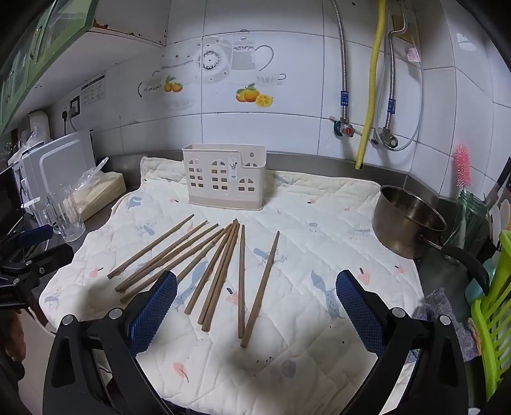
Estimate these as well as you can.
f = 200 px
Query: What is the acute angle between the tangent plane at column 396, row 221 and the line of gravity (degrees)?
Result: 8
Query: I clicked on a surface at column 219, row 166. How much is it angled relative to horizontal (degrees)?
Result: 87
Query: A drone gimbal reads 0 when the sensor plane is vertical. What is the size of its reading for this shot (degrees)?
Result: 29
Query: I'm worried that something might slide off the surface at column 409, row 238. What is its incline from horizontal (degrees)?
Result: 82
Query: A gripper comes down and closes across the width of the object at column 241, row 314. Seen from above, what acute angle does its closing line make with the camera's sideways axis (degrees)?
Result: 3
